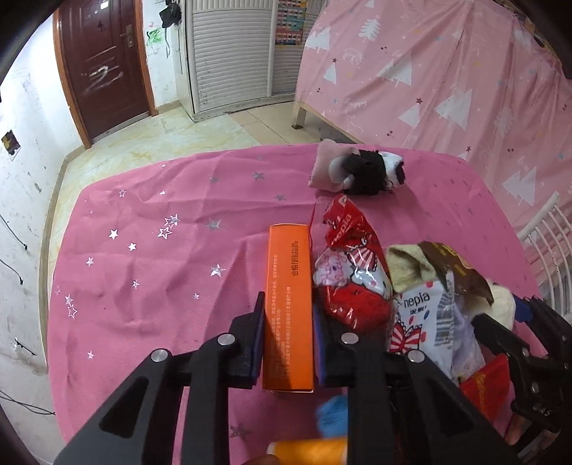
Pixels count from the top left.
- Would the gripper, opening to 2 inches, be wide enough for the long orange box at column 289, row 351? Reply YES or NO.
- YES
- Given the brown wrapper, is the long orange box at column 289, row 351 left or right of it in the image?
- Left
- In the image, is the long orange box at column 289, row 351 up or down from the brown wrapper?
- Down
